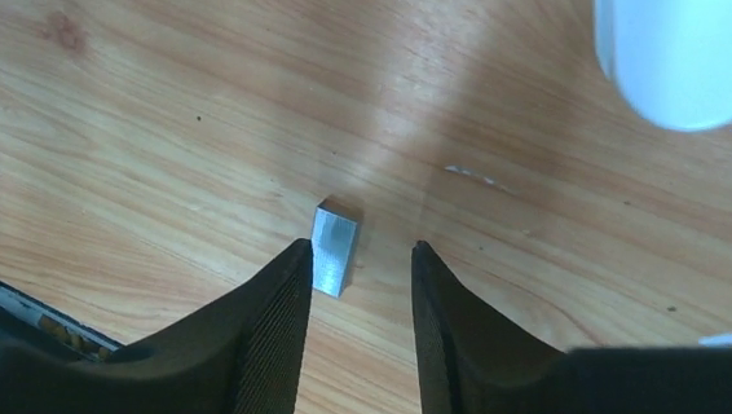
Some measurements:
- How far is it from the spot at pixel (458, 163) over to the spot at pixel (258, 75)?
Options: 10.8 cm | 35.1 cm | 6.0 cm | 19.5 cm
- 6.0 cm
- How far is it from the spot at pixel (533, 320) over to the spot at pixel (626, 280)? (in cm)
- 2.7 cm
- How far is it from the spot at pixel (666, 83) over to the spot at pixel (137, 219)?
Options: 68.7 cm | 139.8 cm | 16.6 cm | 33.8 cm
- 16.6 cm
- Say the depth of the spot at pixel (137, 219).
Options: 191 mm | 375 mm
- 191 mm
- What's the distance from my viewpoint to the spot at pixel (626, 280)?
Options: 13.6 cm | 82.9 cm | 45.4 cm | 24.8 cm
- 13.6 cm
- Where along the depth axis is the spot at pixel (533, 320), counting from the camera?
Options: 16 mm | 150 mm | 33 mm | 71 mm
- 150 mm
